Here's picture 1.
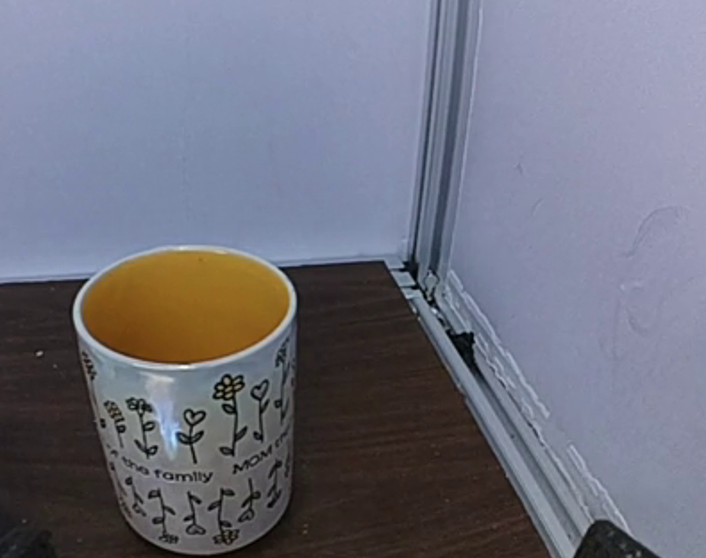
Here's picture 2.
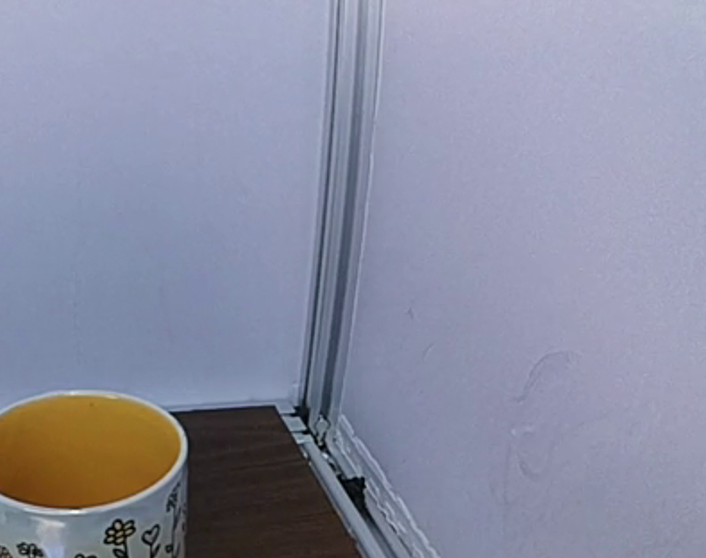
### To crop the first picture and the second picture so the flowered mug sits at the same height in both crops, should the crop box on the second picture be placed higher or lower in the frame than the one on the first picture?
Lower.

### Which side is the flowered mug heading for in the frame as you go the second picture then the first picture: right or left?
Right.

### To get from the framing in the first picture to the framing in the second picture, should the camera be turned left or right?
Right.

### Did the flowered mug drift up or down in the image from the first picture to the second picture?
Down.

